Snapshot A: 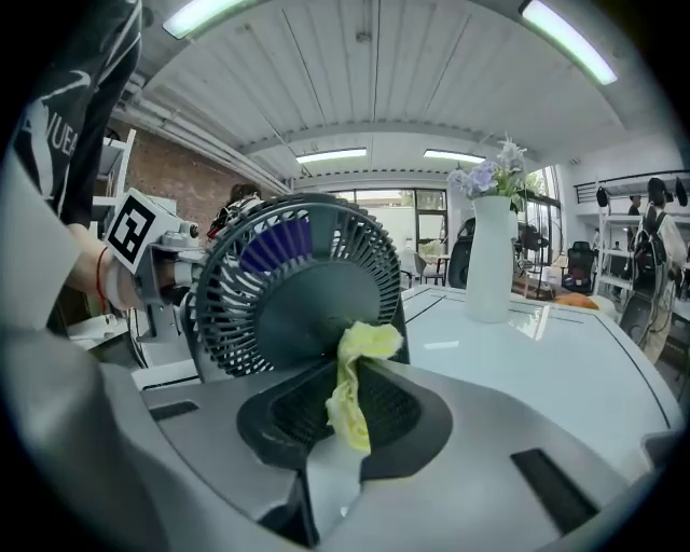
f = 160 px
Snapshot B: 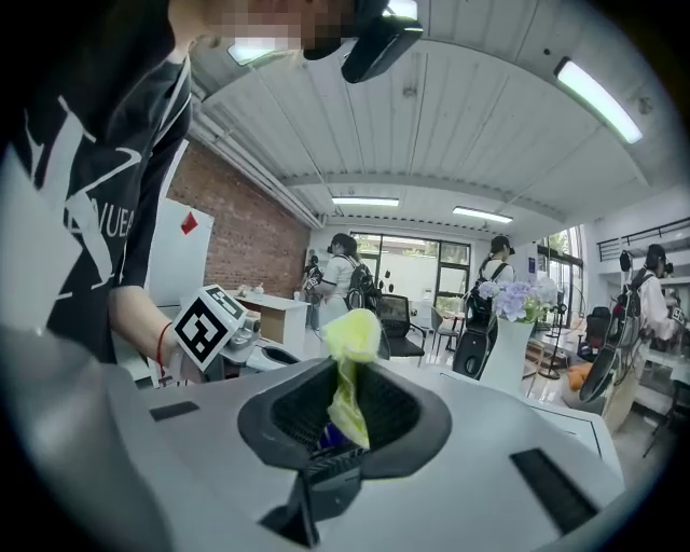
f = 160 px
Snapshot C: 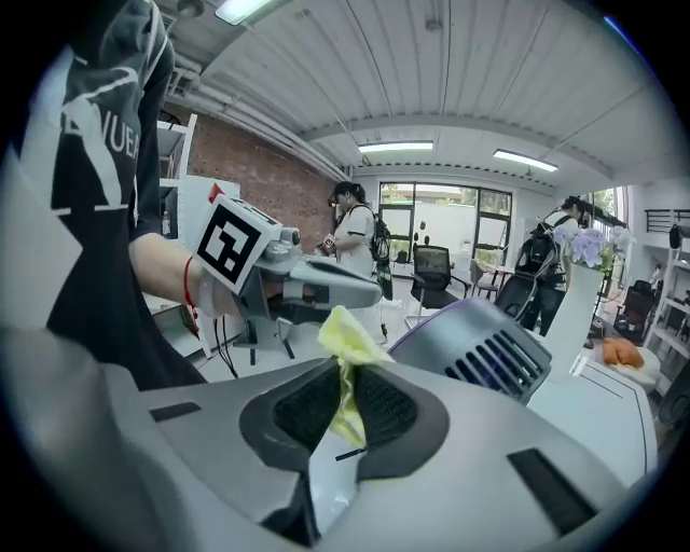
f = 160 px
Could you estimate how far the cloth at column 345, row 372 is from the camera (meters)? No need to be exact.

0.1

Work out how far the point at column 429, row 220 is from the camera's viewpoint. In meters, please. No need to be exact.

3.8

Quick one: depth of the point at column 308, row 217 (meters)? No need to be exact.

3.3

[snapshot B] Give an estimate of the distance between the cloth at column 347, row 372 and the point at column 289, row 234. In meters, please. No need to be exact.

3.9

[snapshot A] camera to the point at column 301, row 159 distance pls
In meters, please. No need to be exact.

2.4

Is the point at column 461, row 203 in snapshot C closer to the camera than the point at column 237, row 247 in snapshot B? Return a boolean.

false

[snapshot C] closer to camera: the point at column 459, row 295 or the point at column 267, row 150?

point at column 267, row 150

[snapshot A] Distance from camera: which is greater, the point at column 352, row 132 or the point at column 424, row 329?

point at column 352, row 132

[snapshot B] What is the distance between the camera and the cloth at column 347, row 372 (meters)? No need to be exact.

0.1

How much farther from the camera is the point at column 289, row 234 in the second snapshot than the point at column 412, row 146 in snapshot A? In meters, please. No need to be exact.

1.0

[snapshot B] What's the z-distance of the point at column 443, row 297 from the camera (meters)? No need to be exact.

4.0

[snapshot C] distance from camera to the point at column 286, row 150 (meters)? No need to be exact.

2.3

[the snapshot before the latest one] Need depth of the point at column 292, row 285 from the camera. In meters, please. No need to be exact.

3.9

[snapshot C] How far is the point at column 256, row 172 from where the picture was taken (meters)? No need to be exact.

2.0

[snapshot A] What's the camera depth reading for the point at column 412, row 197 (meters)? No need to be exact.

4.0

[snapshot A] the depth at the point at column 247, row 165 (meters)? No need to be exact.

2.2

